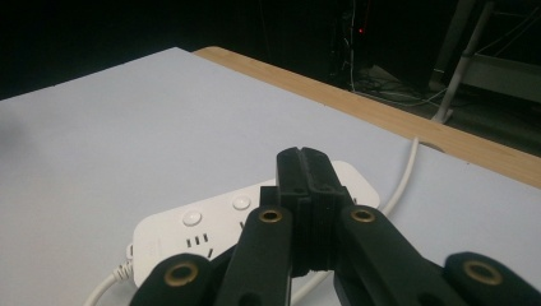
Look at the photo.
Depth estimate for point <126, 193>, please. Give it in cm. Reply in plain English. The distance from the camera to point <126, 193> is 28.9cm.
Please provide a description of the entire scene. A black gripper with brass-coloured fittings extends over a pale tabletop with a light wooden edge. A white power strip with a white cable lies on the tabletop, partly hidden by the gripper. The background is dark, with some cables and a small red light visible beyond the table.
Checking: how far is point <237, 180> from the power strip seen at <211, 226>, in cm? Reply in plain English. Point <237, 180> and the power strip seen at <211, 226> sit about 8.6cm from each other.
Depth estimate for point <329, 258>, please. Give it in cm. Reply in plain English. The depth of point <329, 258> is 8.0cm.
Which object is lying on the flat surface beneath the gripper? A white power strip is lying on the pale tabletop beneath the gripper.
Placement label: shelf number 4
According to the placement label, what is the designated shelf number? The designated shelf number is 4.
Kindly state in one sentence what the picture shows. The picture shows a black gripper positioned above a white power strip on a pale table in a dimly lit room.
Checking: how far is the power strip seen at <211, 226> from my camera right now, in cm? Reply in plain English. Measured from the camera, the power strip seen at <211, 226> is 22.2cm away.
